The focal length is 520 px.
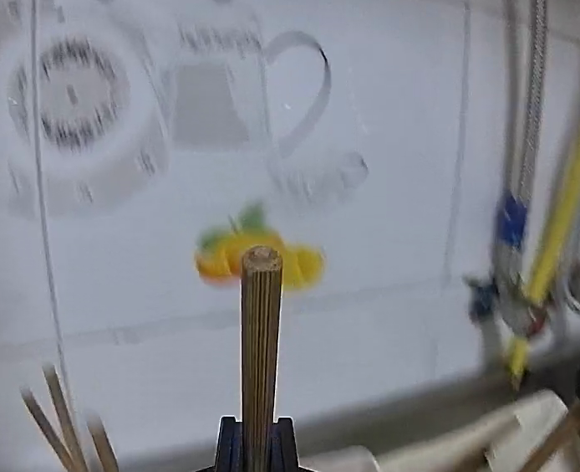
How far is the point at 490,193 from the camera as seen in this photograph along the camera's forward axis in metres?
0.45

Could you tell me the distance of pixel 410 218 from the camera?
16.47 inches

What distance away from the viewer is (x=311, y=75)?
34.7 centimetres

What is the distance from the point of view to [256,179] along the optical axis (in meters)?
0.35

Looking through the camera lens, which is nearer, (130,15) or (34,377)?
(130,15)

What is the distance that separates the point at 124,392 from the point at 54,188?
156 millimetres

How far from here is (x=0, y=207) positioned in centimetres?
27.9

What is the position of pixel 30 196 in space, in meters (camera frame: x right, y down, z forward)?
(-0.157, -0.028, 0.286)

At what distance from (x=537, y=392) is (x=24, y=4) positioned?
0.62 metres

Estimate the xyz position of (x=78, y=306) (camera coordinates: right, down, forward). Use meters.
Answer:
(-0.139, 0.044, 0.318)

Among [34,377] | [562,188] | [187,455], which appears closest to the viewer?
[34,377]

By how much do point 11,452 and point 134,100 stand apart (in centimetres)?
26.7

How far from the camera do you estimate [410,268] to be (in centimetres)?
43.3

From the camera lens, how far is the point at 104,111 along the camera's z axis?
0.29 meters

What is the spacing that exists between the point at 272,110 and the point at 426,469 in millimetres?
368

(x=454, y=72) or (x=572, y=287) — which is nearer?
(x=454, y=72)

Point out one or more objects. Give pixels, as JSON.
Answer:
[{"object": "ridged brown chopstick", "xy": [259, 348]}]

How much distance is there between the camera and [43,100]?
275 millimetres
